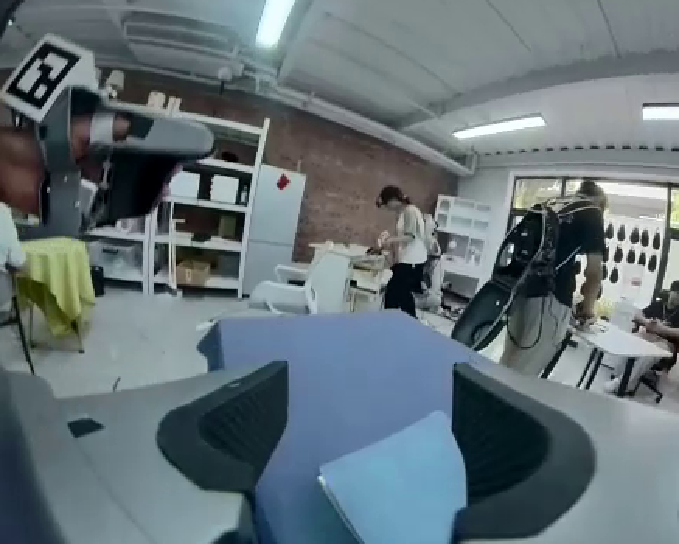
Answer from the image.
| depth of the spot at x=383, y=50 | 188.4 centimeters |
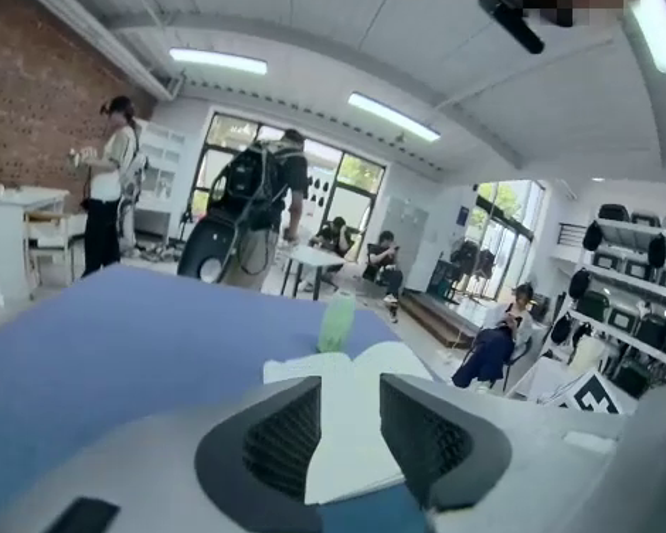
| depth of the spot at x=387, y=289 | 318.3 centimeters |
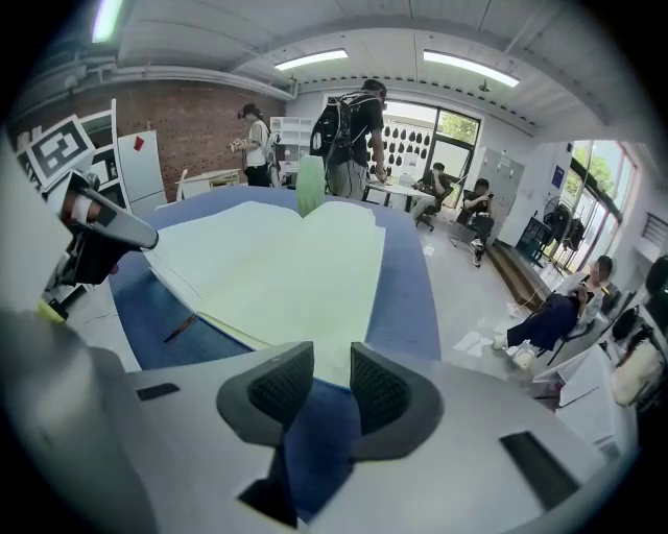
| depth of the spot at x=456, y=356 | 95.0 centimeters |
